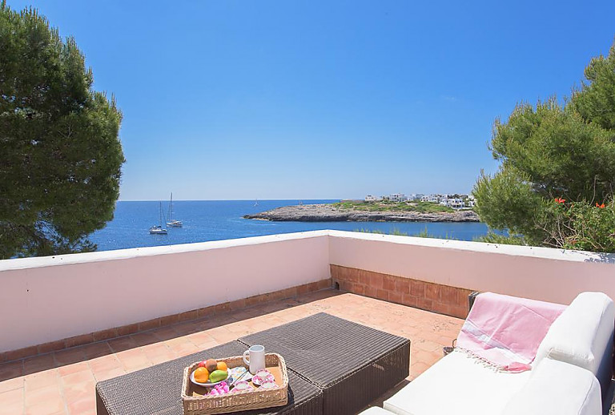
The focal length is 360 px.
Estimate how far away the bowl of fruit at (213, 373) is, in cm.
178.9
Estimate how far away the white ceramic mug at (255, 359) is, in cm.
189.4
